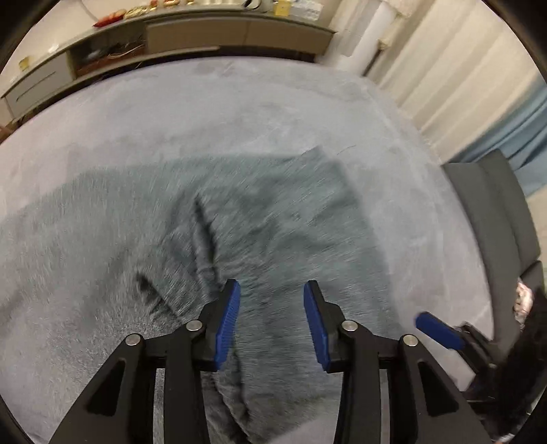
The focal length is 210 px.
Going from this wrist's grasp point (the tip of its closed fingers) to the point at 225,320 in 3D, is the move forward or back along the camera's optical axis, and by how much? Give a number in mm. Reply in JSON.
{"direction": "back", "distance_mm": 47}

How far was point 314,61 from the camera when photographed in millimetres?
1113

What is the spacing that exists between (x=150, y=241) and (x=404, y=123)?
48.5 cm

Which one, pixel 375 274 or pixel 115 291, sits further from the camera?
pixel 375 274

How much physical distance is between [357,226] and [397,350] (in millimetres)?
146

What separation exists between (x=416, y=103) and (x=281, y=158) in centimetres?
155.1

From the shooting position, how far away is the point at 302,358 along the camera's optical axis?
0.137m

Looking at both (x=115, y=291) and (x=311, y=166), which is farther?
(x=311, y=166)

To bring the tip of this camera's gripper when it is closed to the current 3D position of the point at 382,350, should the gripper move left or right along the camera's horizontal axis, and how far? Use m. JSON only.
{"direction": "right", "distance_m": 0.043}

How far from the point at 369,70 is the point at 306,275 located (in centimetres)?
178.2

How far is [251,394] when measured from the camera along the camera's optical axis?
0.389 ft

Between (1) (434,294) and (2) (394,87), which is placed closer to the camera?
(1) (434,294)

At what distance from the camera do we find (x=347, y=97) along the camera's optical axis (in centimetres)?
30.7

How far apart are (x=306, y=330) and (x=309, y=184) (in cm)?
13.2

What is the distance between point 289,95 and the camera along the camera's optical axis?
25.7cm

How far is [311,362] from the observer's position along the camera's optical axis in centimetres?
13.8

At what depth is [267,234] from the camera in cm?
16.9

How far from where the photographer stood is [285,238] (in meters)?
0.171

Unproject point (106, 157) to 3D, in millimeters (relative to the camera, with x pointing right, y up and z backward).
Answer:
(-170, 79, -159)

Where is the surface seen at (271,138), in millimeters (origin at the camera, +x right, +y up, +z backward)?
(1, 102, -211)

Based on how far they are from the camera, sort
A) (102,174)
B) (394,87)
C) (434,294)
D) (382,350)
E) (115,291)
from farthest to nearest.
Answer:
(394,87) > (434,294) > (102,174) > (115,291) > (382,350)

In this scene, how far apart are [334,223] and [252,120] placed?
0.146 meters

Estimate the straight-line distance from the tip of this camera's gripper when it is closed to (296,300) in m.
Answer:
0.035

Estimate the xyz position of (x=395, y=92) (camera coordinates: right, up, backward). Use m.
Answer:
(0.932, 1.056, -1.103)

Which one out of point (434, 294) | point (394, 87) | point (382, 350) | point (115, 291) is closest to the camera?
point (382, 350)

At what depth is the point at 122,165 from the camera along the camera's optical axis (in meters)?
0.161

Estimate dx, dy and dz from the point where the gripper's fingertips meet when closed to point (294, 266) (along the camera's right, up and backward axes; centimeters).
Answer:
(1.9, 0.9, -3.3)
